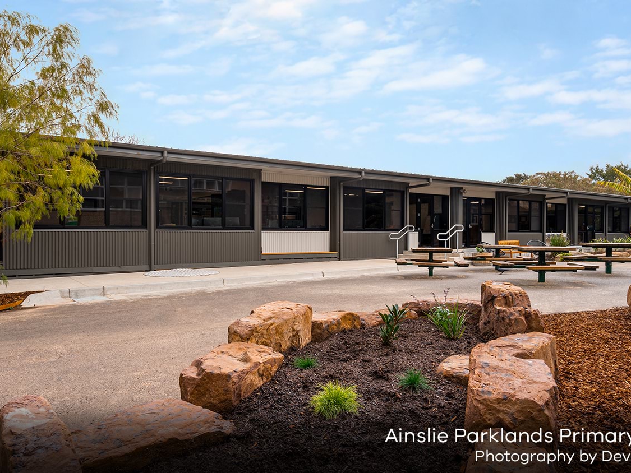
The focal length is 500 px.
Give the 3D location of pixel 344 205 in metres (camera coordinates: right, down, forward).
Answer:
(1.07, -1.17, 18.83)

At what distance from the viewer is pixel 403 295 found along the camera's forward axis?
962 cm

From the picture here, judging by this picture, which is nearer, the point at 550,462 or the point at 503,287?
the point at 550,462

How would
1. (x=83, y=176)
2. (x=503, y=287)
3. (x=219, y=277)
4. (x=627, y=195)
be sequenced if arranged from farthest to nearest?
1. (x=627, y=195)
2. (x=219, y=277)
3. (x=83, y=176)
4. (x=503, y=287)

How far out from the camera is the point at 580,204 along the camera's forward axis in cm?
2958

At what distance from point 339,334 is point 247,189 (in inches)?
472

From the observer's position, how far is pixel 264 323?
3.94 m

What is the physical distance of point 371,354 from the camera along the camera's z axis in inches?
157

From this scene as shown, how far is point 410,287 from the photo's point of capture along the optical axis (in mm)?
11065

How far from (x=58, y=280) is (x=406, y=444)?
11.0m

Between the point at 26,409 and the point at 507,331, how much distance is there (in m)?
3.57

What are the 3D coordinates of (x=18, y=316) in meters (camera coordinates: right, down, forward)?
(-4.51, 1.22, 7.49)

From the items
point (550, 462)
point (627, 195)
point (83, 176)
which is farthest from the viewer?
point (627, 195)

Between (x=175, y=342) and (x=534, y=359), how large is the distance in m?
3.95

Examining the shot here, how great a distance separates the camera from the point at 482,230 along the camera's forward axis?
24.8 meters

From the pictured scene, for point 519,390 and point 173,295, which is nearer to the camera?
point 519,390

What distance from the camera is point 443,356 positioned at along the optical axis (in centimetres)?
391

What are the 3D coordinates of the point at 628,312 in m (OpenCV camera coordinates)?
(3.55, 0.86, 5.77)

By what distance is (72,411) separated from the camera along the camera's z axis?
3450 millimetres

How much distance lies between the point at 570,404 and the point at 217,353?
2207 mm

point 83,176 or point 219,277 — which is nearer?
point 83,176

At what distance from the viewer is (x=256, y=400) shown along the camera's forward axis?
119 inches

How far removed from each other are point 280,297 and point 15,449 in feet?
24.3
